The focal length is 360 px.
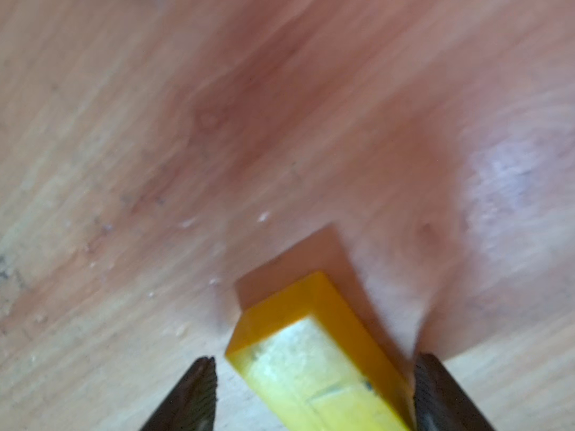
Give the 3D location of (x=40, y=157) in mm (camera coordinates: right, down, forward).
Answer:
(-64, -15, 98)

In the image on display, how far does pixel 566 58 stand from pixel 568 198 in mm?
28

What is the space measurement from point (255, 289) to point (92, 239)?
48 mm

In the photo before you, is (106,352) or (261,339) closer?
(261,339)

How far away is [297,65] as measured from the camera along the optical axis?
73 millimetres

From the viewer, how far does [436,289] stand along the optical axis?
90mm

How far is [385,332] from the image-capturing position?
9.9 cm

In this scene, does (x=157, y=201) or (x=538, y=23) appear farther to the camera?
(x=157, y=201)

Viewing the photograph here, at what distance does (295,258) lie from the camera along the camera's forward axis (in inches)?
3.73

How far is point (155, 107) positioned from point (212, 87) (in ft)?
0.051

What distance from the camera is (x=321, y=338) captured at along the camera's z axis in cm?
8.8

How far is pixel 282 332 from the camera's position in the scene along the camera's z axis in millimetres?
89

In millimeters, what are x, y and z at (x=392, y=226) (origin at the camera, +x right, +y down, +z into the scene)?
(26, 2, 85)

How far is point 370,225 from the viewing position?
3.38 inches

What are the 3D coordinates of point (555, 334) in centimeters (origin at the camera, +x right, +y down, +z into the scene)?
(6.8, 2.8, 8.8)

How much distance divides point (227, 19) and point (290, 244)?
0.052 m

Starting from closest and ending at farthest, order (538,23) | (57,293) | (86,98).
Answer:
1. (538,23)
2. (86,98)
3. (57,293)

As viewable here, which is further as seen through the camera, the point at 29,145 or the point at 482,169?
the point at 29,145

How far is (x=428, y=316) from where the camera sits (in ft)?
0.308

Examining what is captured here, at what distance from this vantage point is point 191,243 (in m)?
0.100

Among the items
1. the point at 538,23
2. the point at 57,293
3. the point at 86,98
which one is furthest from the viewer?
the point at 57,293

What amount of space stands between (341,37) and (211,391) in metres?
0.086

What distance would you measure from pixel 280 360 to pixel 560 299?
70mm
